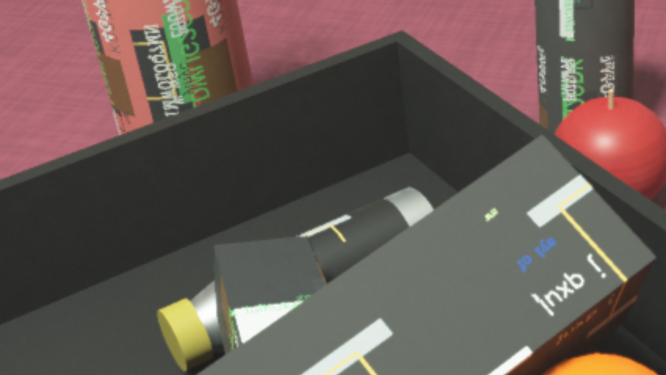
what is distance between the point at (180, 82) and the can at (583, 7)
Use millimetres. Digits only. 208
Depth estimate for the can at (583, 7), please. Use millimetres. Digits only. 613
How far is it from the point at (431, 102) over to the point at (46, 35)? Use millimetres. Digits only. 356
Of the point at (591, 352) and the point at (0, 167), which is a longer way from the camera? point at (0, 167)
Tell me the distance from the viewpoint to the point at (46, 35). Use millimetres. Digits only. 886
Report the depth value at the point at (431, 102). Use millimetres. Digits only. 645
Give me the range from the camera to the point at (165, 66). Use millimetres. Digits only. 616
